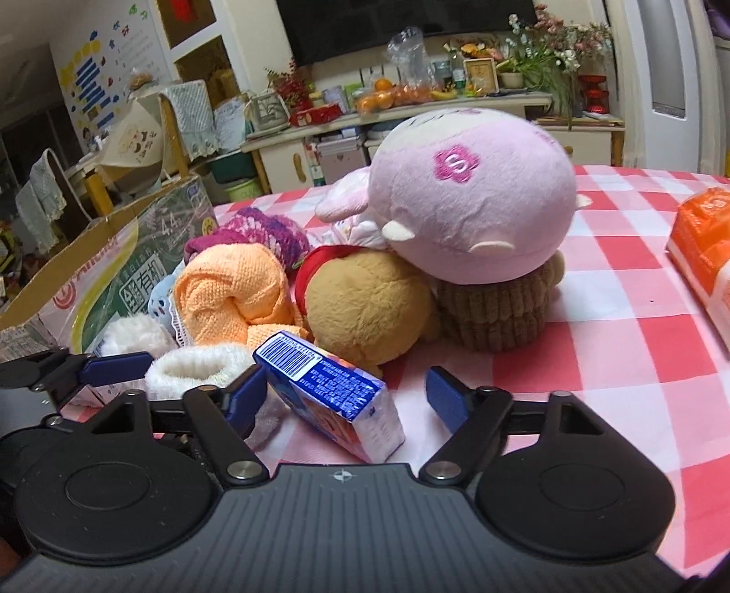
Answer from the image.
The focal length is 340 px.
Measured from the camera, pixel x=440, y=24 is 1.043 m away.
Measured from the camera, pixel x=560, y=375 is 0.145 m away.
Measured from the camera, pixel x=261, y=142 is 1.352 m away.
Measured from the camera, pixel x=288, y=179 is 1.451 m away.
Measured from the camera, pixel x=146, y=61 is 1.447 m away.
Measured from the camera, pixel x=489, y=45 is 1.063 m away.
